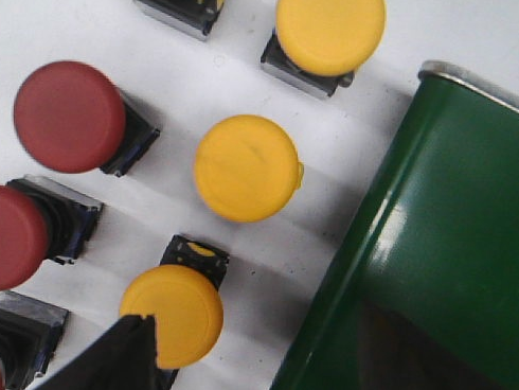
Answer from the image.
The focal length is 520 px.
Input: Would pushing the red round cap at pixel (68, 111) to the right, as seen from the camera, move it toward the yellow button at pixel (247, 165)?
Output: yes
Input: The red round cap at pixel (68, 111) is not as close as the yellow button at pixel (247, 165) to which side edge of the photo, right or left?
Output: right
